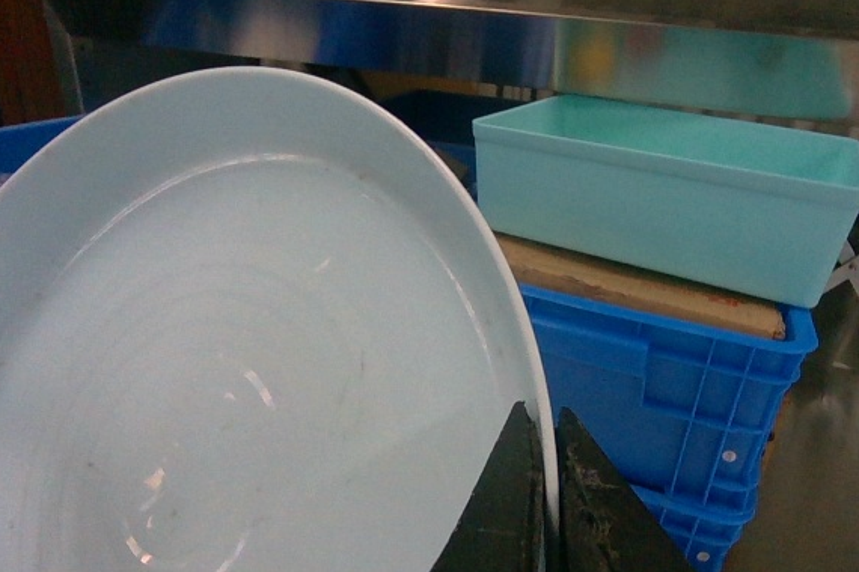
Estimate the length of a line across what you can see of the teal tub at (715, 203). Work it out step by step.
Real size ≈ 30.0 cm
Edges: (479, 165), (850, 226)
Size in the image = √((850 - 479)² + (226 - 165)²) = 376 px
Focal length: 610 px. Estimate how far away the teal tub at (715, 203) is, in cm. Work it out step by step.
Depth = focal length · real size / size in the image = 610 · 30.0 / 376 = 48.7 cm
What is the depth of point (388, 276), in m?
0.123
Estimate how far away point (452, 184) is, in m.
0.099
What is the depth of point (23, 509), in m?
0.138
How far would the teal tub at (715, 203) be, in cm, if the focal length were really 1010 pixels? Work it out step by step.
Depth = focal length · real size / size in the image = 1010 · 30.0 / 376 = 80.6 cm
